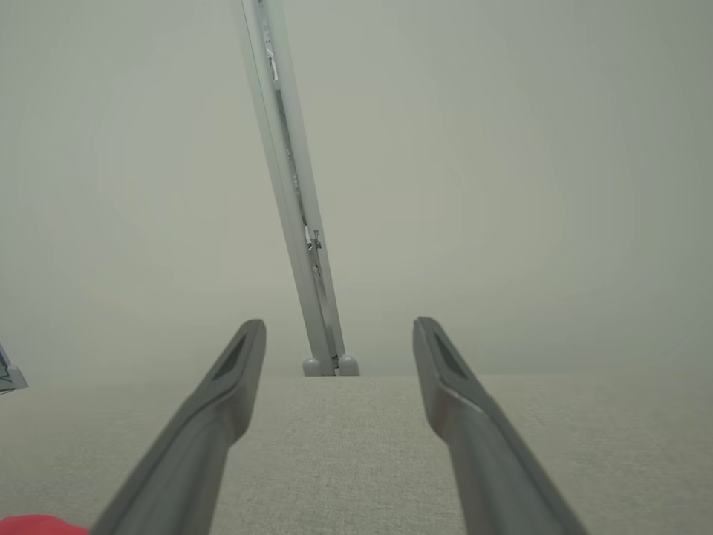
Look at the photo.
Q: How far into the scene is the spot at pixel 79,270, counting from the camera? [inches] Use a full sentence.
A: The spot at pixel 79,270 lies at roughly 32.4 inches from the camera.
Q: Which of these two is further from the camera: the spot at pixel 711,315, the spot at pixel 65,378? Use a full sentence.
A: Of the pair the spot at pixel 711,315 and the spot at pixel 65,378, the one farther out is the spot at pixel 65,378.
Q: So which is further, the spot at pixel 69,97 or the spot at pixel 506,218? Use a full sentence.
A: As for the spot at pixel 69,97 and the spot at pixel 506,218, the farther away is the spot at pixel 69,97.
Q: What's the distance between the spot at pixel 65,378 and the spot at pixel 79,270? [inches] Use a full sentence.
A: As the crow flies, the spot at pixel 65,378 to the spot at pixel 79,270 is 14.9 inches.
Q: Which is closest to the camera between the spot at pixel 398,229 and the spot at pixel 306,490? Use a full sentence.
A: Comparing the spot at pixel 398,229 and the spot at pixel 306,490, the smaller distance from the camera belongs to the spot at pixel 306,490.
